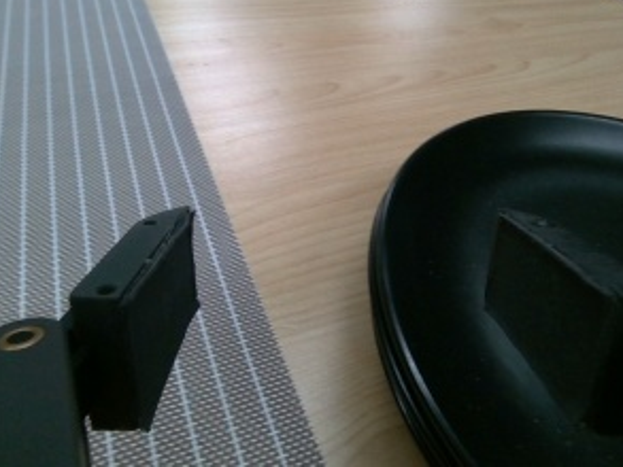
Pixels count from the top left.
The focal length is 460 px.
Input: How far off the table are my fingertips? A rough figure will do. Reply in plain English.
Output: The drop is 8 cm.
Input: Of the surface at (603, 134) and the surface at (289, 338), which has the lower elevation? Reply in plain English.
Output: It's the surface at (289, 338).
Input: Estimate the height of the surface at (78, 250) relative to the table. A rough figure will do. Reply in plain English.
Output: It's 0 cm up.
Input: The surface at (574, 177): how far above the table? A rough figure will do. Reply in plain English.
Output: It's 3 cm up.
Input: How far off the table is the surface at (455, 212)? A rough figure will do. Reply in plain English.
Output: Its height is 3 cm.
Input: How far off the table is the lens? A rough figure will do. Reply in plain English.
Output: The camera is at 16 cm.
